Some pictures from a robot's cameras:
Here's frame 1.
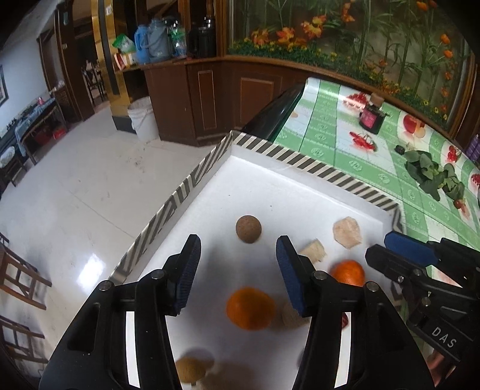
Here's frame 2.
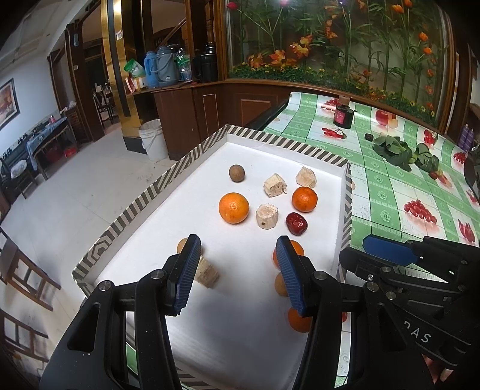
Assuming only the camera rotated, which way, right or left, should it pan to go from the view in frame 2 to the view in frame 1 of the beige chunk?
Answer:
left
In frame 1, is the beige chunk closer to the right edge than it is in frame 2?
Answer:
yes
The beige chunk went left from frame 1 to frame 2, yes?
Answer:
yes
